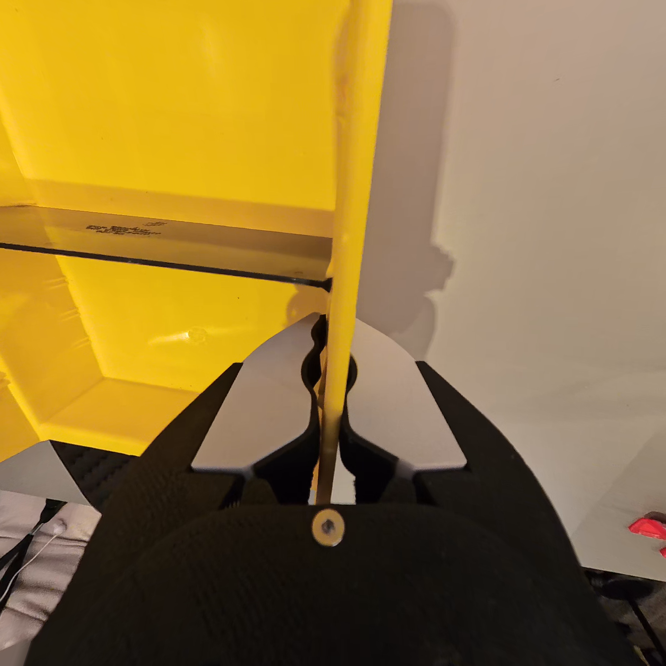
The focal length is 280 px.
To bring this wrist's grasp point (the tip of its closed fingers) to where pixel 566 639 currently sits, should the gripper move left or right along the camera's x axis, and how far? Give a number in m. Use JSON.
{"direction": "right", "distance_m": 0.033}

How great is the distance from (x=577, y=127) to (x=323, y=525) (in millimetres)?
175

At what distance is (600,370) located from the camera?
16.8cm

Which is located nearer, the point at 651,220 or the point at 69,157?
the point at 651,220

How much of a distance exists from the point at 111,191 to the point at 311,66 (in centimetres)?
12.4

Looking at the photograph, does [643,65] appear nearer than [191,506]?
No

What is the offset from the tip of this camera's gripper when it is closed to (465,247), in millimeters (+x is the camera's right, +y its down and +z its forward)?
(71, -38, 2)

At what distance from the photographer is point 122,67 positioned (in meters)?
0.129

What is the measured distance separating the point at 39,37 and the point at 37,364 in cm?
17.3

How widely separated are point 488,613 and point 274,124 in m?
0.172

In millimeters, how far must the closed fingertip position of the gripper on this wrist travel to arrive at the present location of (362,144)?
93

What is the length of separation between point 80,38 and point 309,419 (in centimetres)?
19.6

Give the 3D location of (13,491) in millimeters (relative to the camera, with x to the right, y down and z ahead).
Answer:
(-411, 203, 359)

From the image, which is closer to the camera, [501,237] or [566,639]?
[566,639]

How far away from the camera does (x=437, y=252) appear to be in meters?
0.150

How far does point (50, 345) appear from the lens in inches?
7.31

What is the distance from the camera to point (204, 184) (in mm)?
147

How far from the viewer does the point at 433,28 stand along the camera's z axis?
0.364ft

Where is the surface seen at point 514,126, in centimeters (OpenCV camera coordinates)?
(7.9, -9.0, 12.2)

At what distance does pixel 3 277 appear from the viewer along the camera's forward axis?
15.8cm

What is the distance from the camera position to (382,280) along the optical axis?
16.2 centimetres

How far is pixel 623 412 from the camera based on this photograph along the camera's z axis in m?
0.180

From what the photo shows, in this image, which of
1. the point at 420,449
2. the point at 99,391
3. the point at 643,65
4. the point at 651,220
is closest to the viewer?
the point at 420,449

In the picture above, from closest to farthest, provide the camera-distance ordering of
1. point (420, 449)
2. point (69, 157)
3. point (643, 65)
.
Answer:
point (420, 449) → point (643, 65) → point (69, 157)

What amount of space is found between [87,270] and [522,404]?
301mm

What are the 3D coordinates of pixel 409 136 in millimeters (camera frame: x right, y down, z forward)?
(35, -90, 129)

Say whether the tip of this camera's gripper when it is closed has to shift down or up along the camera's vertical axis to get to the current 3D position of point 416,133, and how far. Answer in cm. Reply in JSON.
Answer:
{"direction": "up", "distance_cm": 8.4}
